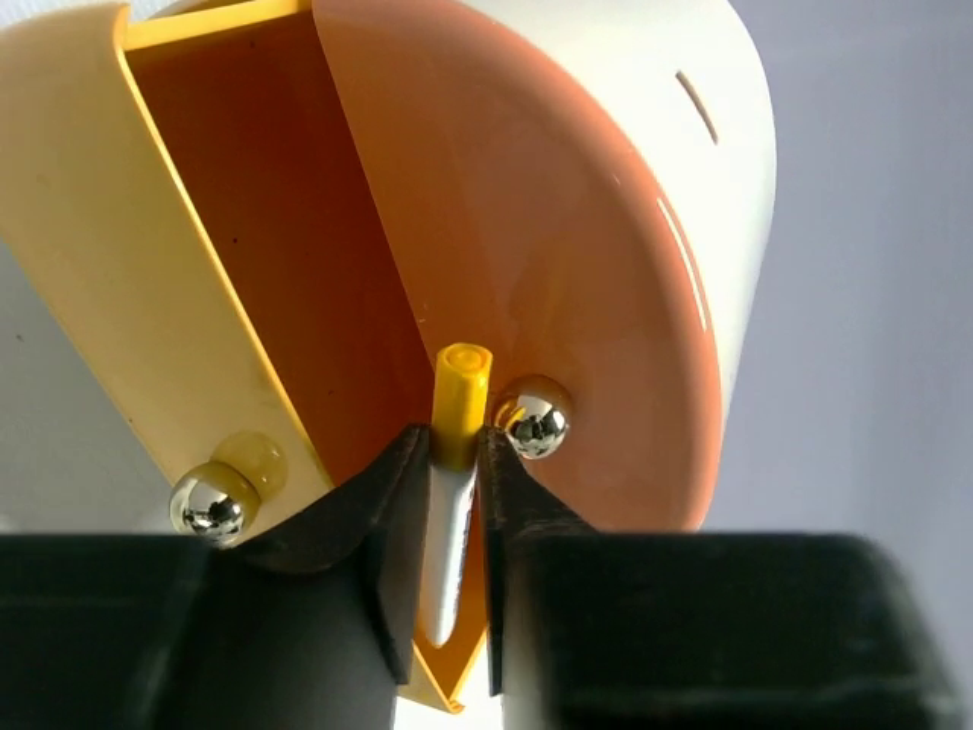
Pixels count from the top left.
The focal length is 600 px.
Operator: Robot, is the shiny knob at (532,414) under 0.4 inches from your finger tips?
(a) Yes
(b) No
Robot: (b)
